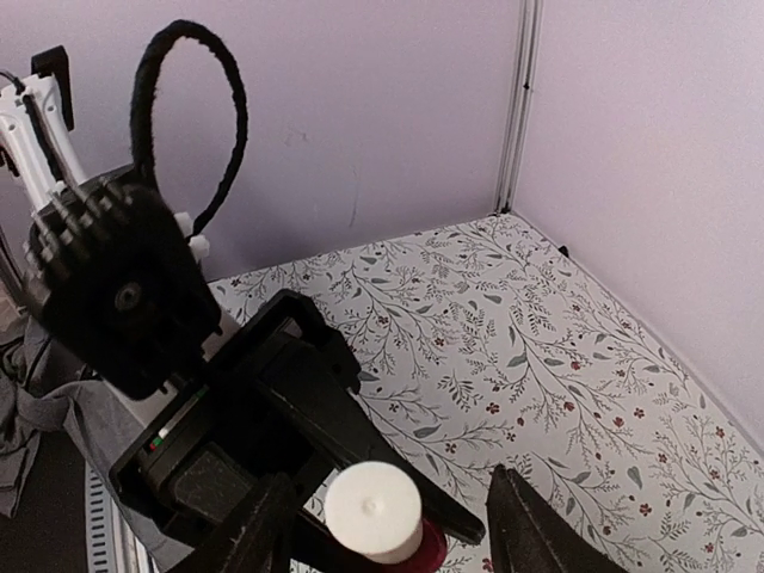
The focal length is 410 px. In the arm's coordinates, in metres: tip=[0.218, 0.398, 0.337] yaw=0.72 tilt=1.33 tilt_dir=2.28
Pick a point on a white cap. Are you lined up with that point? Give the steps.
White cap: at (373, 504)
Spot straight below the gripper: below the picture
Offset right in the picture ≈ -0.004 m
Offset up in the picture ≈ -0.018 m (as if seen from straight overhead; perspective puts the point's pixel above the landing spot)
Picture right, in the arm's axes = (cos(yaw), sin(yaw)) = (cos(0.72), sin(0.72)) = (0.752, 0.659)
Picture up, in the arm's axes = (-sin(yaw), cos(yaw)) = (-0.659, 0.752)
Move = offset right * picture right + offset up * picture up = -0.004 * (0.752, 0.659) + (-0.018) * (-0.659, 0.752) = (0.009, -0.016) m
Target = tip + move = (0.218, 0.398) + (0.009, -0.016) = (0.227, 0.382) m
Distance to move = sqrt(0.009^2 + (-0.016)^2) = 0.018 m
Lined up (within 0.02 m)? 0.018 < 0.02, so yes
